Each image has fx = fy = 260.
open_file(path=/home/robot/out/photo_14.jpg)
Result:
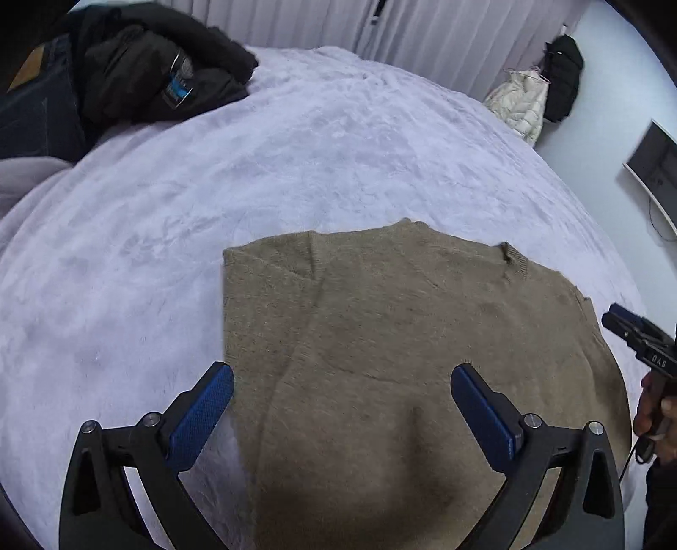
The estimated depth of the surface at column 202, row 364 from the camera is 14 centimetres.
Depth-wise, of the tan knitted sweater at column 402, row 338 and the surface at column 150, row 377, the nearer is the surface at column 150, row 377.
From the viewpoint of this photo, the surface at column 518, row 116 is 112 centimetres away.
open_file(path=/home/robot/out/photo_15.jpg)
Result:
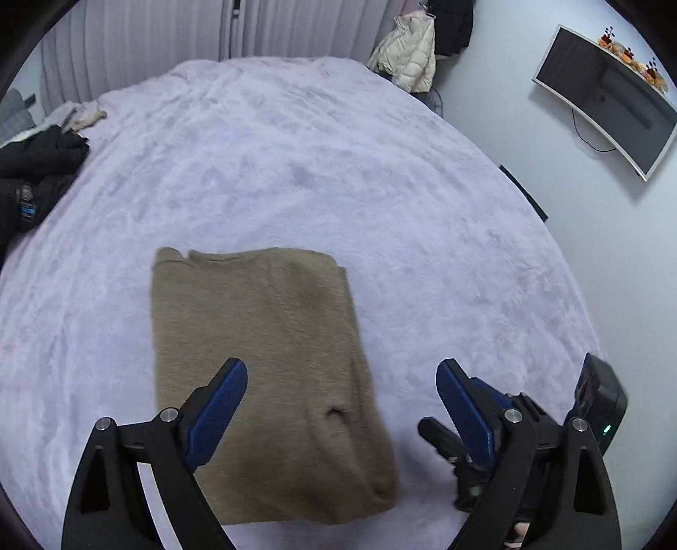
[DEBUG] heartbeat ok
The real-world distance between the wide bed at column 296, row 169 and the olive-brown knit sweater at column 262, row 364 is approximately 31 centimetres.
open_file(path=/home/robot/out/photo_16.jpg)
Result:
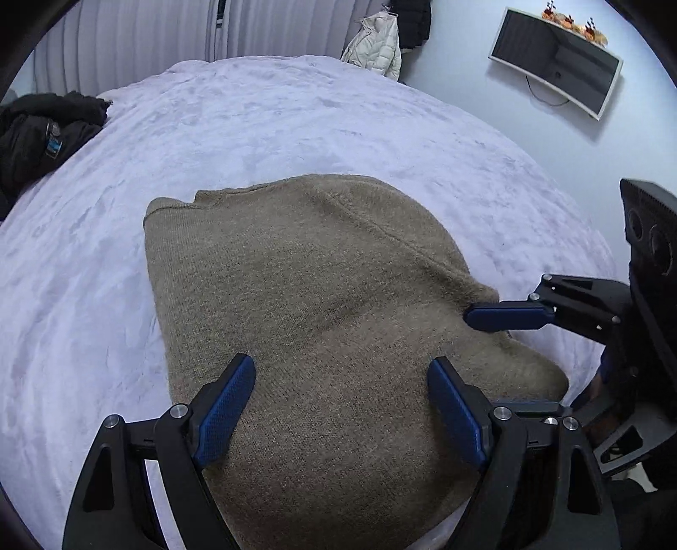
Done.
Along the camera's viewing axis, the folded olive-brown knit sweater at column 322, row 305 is 13 centimetres out.
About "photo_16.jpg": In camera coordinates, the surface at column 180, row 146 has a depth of 29 centimetres.
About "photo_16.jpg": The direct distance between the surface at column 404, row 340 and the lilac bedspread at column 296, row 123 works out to 40 centimetres.
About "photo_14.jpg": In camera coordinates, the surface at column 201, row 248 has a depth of 18 centimetres.
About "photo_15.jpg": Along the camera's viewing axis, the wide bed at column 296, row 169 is 39 centimetres out.
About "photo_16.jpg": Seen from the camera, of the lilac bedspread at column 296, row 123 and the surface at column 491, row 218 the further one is the lilac bedspread at column 296, row 123.
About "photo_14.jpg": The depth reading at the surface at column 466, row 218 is 28 centimetres.
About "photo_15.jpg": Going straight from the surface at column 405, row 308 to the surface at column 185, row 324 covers 26 centimetres.
